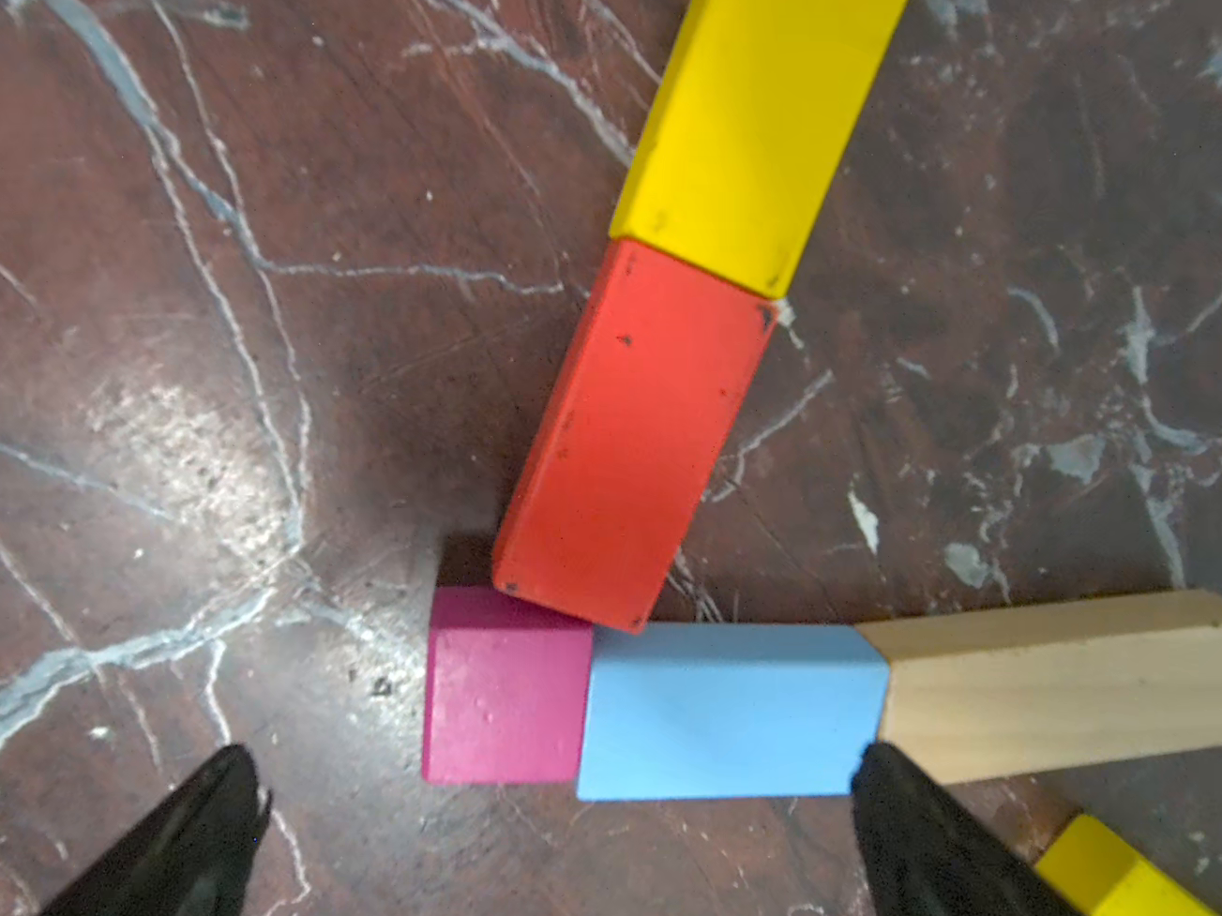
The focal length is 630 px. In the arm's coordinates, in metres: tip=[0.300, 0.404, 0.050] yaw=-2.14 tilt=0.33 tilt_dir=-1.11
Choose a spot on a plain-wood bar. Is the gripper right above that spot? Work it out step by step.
Plain-wood bar: at (1062, 690)
Where the gripper would land: (538, 688)
Offset right in the image: about 0.111 m
Offset up in the image: about -0.010 m
Image right, in the arm's axes = (cos(yaw), sin(yaw)) = (cos(-2.14), sin(-2.14)) = (-0.539, -0.842)
Image up, in the arm's axes = (-sin(yaw), cos(yaw)) = (0.842, -0.539)
Move = offset right * image right + offset up * image up = 0.111 * (-0.539, -0.842) + (-0.010) * (0.842, -0.539) = (-0.068, -0.088) m
New position = tip + move = (0.300, 0.404) + (-0.068, -0.088) = (0.232, 0.316) m
Length of the move = sqrt((-0.068)^2 + (-0.088)^2) = 0.111 m
Lined up (within 0.02 m)? 0.111 >= 0.02, so no
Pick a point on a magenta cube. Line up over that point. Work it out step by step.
Magenta cube: at (505, 690)
Where the gripper would land: (538, 688)
Offset right in the image: about -0.006 m
Offset up in the image: about 0.000 m
Image right, in the arm's axes = (cos(yaw), sin(yaw)) = (cos(-2.14), sin(-2.14)) = (-0.539, -0.842)
Image up, in the arm's axes = (-sin(yaw), cos(yaw)) = (0.842, -0.539)
Move = offset right * image right + offset up * image up = -0.006 * (-0.539, -0.842) + 0.000 * (0.842, -0.539) = (0.003, 0.005) m
New position = tip + move = (0.300, 0.404) + (0.003, 0.005) = (0.303, 0.409) m
Length of the move = sqrt(0.003^2 + 0.005^2) = 0.006 m
Lined up already (within 0.02 m)? 0.006 < 0.02, so yes
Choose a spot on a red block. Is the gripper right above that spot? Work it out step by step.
Red block: at (634, 437)
Where the gripper would land: (538, 688)
Offset right in the image: about 0.017 m
Offset up in the image: about 0.044 m
Image right, in the arm's axes = (cos(yaw), sin(yaw)) = (cos(-2.14), sin(-2.14)) = (-0.539, -0.842)
Image up, in the arm's axes = (-sin(yaw), cos(yaw)) = (0.842, -0.539)
Move = offset right * image right + offset up * image up = 0.017 * (-0.539, -0.842) + 0.044 * (0.842, -0.539) = (0.028, -0.038) m
New position = tip + move = (0.300, 0.404) + (0.028, -0.038) = (0.328, 0.366) m
Length of the move = sqrt(0.028^2 + (-0.038)^2) = 0.047 m
Lined up (within 0.02 m)? 0.047 >= 0.02, so no
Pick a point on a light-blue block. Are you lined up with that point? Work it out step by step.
Light-blue block: at (729, 710)
Where the gripper would land: (538, 688)
Offset right in the image: about 0.038 m
Offset up in the image: about -0.007 m
Image right, in the arm's axes = (cos(yaw), sin(yaw)) = (cos(-2.14), sin(-2.14)) = (-0.539, -0.842)
Image up, in the arm's axes = (-sin(yaw), cos(yaw)) = (0.842, -0.539)
Move = offset right * image right + offset up * image up = 0.038 * (-0.539, -0.842) + (-0.007) * (0.842, -0.539) = (-0.026, -0.028) m
New position = tip + move = (0.300, 0.404) + (-0.026, -0.028) = (0.274, 0.376) m
Length of the move = sqrt((-0.026)^2 + (-0.028)^2) = 0.038 m
Lined up (within 0.02 m)? 0.038 >= 0.02, so no
